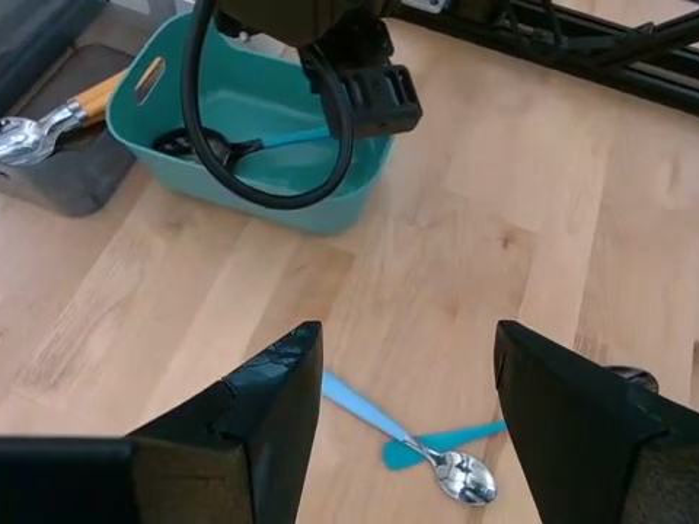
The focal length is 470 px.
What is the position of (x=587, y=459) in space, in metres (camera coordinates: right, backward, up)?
(0.035, -0.068, -0.029)

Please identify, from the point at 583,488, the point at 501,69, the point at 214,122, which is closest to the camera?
the point at 583,488

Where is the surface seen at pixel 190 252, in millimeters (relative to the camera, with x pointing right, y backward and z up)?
(-129, -385, 8)

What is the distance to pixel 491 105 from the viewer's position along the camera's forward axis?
1.532 feet

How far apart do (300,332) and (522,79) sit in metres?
0.476

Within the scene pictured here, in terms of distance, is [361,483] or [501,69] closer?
[361,483]

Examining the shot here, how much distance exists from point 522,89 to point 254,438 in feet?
1.642

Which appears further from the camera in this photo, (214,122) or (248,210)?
(214,122)

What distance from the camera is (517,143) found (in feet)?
1.467

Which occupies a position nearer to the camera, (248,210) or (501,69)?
(248,210)

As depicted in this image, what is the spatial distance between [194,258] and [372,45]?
214 mm

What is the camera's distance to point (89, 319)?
35.8cm

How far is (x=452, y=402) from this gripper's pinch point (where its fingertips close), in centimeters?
25.5

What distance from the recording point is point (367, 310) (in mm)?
370

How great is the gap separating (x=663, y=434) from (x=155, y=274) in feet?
1.223

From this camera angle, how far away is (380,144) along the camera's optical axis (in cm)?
38.8

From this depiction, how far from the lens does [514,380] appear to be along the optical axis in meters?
0.092

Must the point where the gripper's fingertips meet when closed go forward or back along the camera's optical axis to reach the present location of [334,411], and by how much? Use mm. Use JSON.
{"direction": "forward", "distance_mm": 227}

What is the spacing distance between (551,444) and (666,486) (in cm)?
2.6

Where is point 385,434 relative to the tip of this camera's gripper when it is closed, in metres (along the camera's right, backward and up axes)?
(0.012, -0.222, -0.102)

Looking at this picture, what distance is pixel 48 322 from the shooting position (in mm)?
356

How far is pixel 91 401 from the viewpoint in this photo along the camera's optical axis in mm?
333

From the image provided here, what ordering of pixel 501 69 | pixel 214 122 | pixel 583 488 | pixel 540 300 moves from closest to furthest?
pixel 583 488 → pixel 540 300 → pixel 214 122 → pixel 501 69

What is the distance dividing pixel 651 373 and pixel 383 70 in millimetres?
304

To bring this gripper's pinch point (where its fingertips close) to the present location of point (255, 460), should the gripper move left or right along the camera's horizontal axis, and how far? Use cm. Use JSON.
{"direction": "left", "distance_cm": 2.5}

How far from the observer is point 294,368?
0.079 m

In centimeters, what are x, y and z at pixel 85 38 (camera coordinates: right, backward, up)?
(-26.2, -47.1, 22.1)
